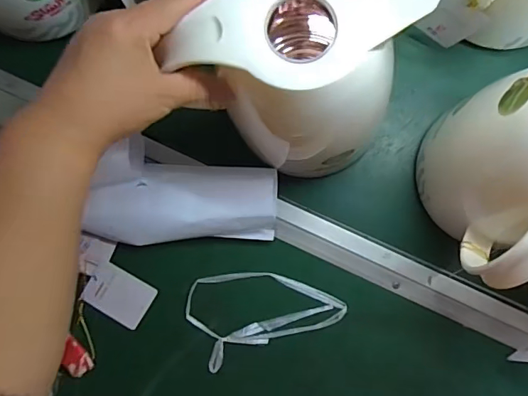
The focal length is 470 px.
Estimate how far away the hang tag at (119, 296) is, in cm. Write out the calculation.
Edges: (90, 277), (147, 312)
Physical span ≈ 7.2 cm
Span in the image = √((147 - 90)² + (312 - 277)²) = 67 px
Distance from the camera = focal length × physical span / span in the image = 470 × 7.2 / 67 = 50.5 cm
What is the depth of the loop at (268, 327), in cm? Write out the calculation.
Edges: (208, 363), (347, 305)
Physical span ≈ 16.3 cm
Span in the image = √((347 - 208)² + (363 - 305)²) = 151 px
Distance from the camera = focal length × physical span / span in the image = 470 × 16.3 / 151 = 50.7 cm
